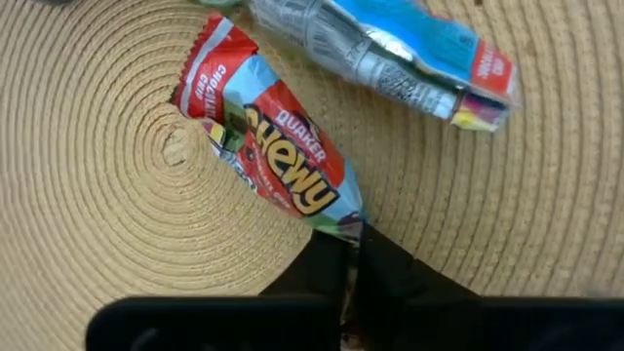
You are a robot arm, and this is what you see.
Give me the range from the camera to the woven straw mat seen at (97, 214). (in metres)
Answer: 0.144
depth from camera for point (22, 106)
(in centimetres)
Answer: 15.2
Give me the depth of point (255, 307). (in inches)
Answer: 1.4
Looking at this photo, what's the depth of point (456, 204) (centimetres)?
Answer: 10.4
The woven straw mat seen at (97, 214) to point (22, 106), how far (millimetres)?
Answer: 68
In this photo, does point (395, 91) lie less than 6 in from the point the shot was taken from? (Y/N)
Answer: Y
